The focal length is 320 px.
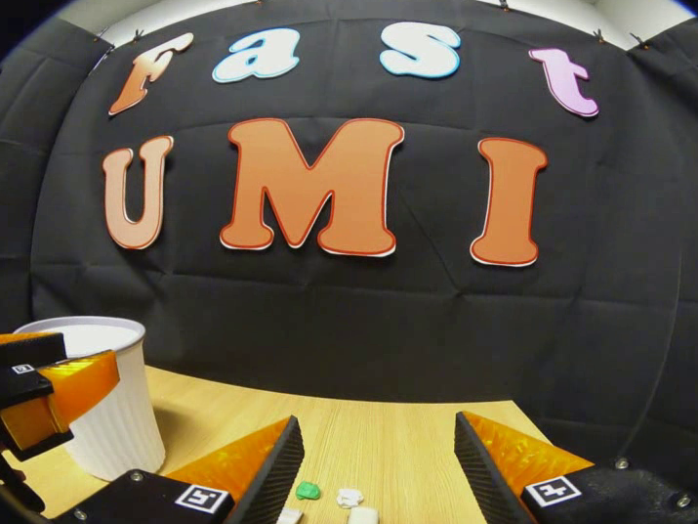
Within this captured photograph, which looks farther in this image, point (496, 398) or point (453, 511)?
point (496, 398)

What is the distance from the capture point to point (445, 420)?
524mm

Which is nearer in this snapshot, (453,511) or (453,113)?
(453,511)

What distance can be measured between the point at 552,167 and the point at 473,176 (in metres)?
0.196

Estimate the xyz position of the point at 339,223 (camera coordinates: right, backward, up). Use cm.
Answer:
(-1.9, -59.2, 8.4)

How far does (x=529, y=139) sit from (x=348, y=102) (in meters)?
0.402

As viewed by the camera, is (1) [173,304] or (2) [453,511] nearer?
(2) [453,511]

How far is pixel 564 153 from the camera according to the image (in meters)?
0.544

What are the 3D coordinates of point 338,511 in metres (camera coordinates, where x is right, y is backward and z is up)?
(-0.021, -0.266, -0.345)

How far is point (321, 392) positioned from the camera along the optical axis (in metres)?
0.631

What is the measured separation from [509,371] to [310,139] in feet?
2.315

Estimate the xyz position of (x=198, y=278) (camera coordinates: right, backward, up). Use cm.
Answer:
(-33.4, -63.7, -3.5)

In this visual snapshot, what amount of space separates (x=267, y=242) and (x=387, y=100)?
0.421m

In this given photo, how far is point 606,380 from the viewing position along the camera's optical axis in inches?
21.07

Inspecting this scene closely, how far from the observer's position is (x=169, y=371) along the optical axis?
695 millimetres

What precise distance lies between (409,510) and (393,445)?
0.557ft

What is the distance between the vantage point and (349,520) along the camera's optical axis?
24.0 cm

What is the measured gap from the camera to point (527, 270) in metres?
0.568

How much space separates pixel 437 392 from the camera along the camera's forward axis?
60.6cm

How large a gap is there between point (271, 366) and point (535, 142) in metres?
0.810

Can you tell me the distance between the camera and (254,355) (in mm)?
640
